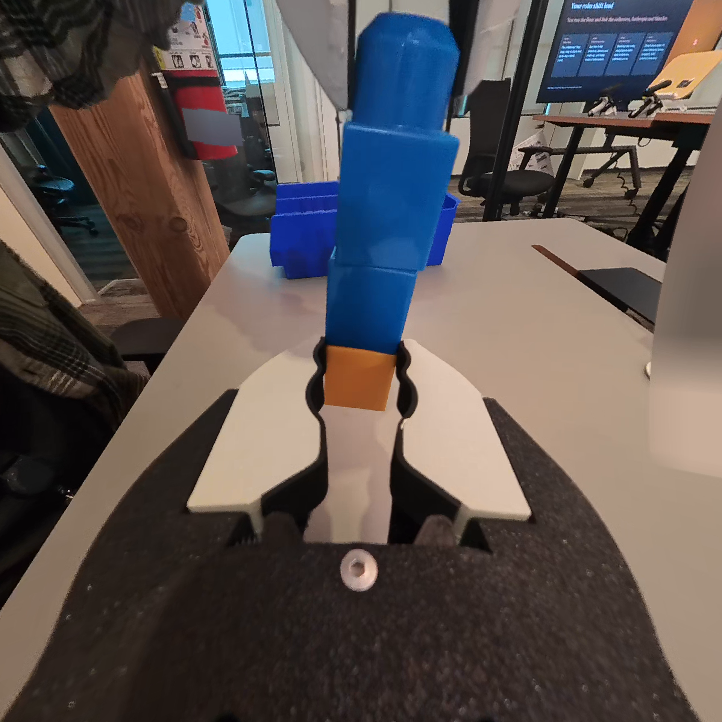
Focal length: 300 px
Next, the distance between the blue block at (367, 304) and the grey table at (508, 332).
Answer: 31.6 centimeters
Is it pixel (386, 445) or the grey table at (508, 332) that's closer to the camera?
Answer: Pixel (386, 445)
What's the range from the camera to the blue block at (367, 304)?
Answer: 11.3 centimeters
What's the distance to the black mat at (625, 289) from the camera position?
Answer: 44.6 centimeters
